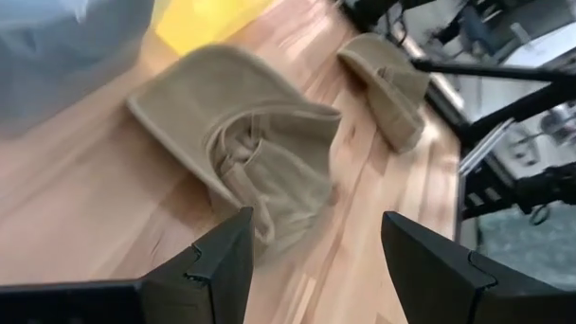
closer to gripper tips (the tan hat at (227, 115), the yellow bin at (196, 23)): The tan hat
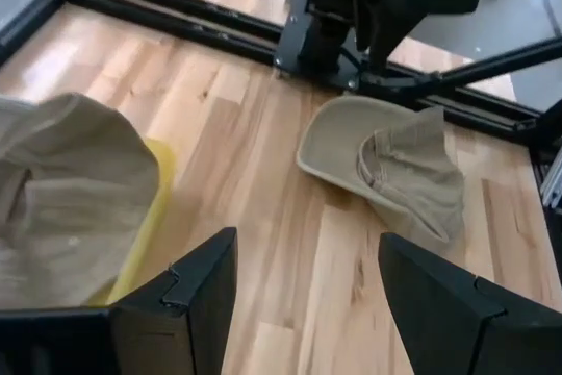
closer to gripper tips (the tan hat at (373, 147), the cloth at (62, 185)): The cloth
